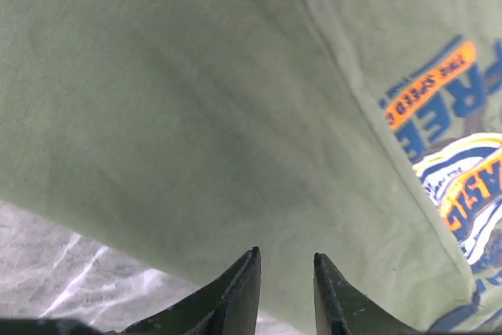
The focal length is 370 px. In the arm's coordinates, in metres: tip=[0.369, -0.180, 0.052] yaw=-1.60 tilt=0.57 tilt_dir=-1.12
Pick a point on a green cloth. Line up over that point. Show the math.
Green cloth: at (190, 110)
Going straight down, the gripper lands at: (249, 210)
Gap right in the picture ≈ -0.020 m
Gap up in the picture ≈ 0.053 m
Picture right, in the arm's axes = (cos(yaw), sin(yaw)) = (cos(-1.60), sin(-1.60)) = (-0.029, -1.000)
Picture up, in the arm's axes = (-sin(yaw), cos(yaw)) = (1.000, -0.029)
Move = gap right * picture right + gap up * picture up = -0.020 * (-0.029, -1.000) + 0.053 * (1.000, -0.029) = (0.054, 0.018) m
Target = tip + move = (0.369, -0.180) + (0.054, 0.018) = (0.423, -0.162) m
Distance to move = sqrt(0.054^2 + 0.018^2) = 0.057 m
Lined up to begin with (within 0.02 m)? 0.057 >= 0.02, so no
